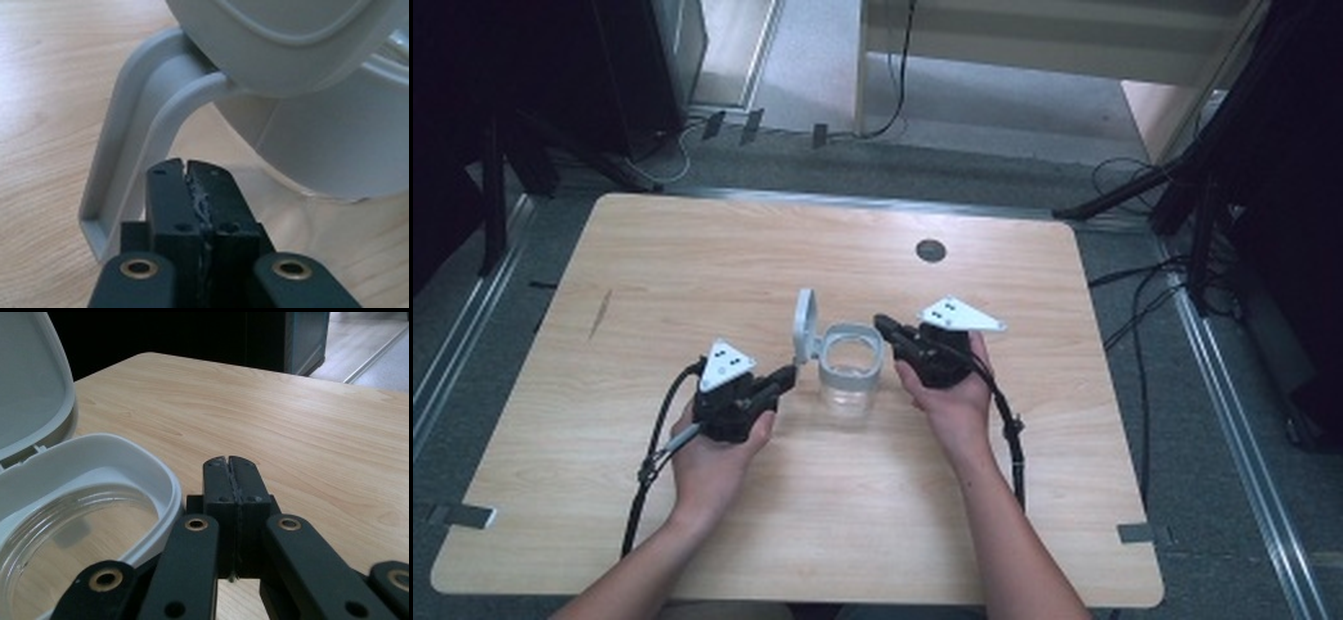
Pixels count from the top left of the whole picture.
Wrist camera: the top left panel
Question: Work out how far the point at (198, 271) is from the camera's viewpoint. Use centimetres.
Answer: The camera is 8.1 cm from the point at (198, 271).

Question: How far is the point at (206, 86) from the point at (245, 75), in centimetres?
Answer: The distance is about 1.4 cm.

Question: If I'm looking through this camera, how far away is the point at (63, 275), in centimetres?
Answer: Approximately 15.5 cm.

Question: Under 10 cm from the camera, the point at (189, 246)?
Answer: yep

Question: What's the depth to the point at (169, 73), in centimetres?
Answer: I'd estimate 12.3 cm.

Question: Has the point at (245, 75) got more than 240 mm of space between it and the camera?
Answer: nope

